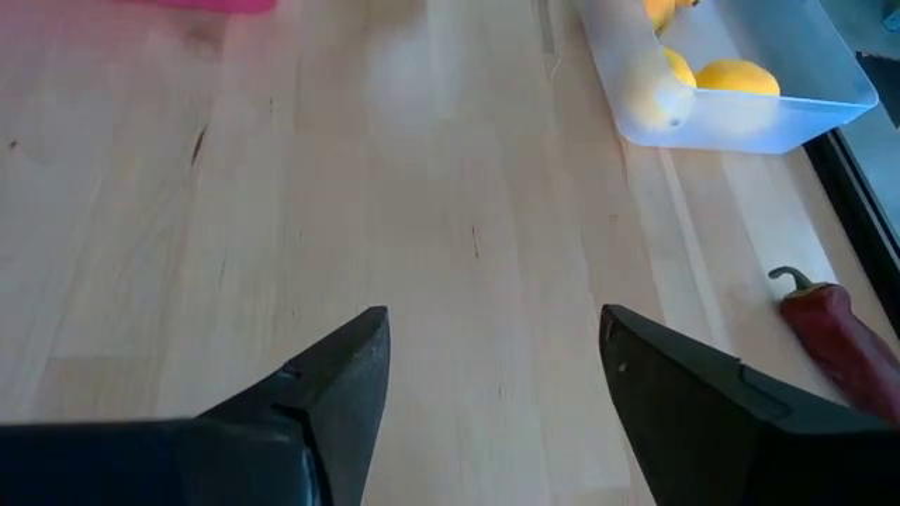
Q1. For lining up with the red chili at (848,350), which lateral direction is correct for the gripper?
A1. right

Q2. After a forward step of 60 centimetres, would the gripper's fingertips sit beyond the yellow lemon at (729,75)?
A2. yes

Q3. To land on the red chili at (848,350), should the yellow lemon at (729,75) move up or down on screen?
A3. down

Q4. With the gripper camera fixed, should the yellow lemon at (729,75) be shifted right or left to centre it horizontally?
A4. left

